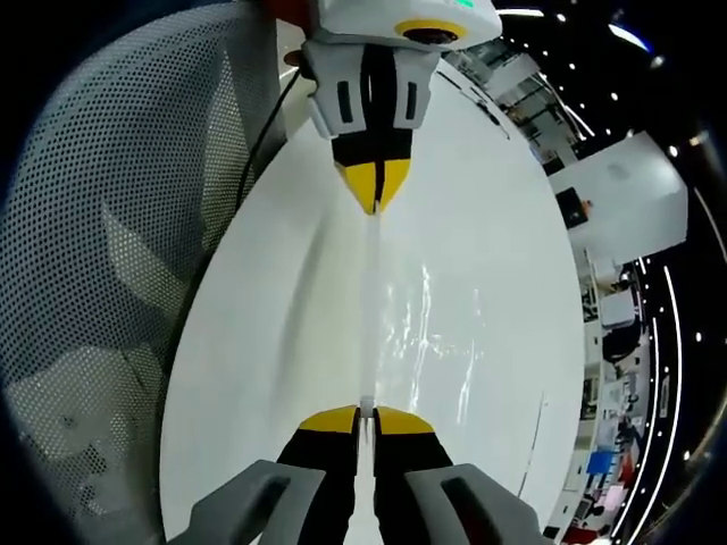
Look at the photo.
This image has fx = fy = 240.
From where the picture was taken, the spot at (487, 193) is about 404 millimetres away.
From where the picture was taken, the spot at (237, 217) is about 171 millimetres away.
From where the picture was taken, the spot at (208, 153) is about 143 millimetres away.
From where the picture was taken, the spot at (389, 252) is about 236 millimetres away.
